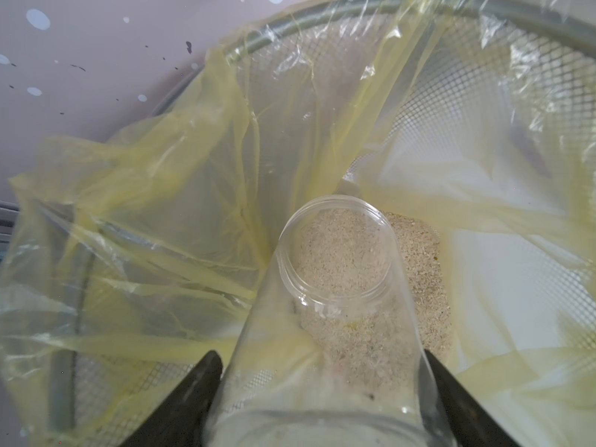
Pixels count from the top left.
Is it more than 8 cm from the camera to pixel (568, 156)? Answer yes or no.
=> yes
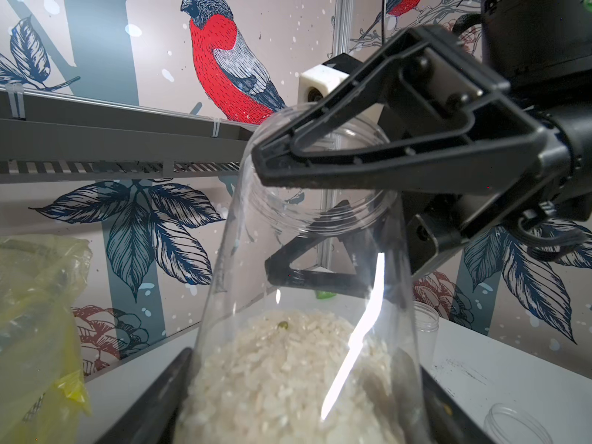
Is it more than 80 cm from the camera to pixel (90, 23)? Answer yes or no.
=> no
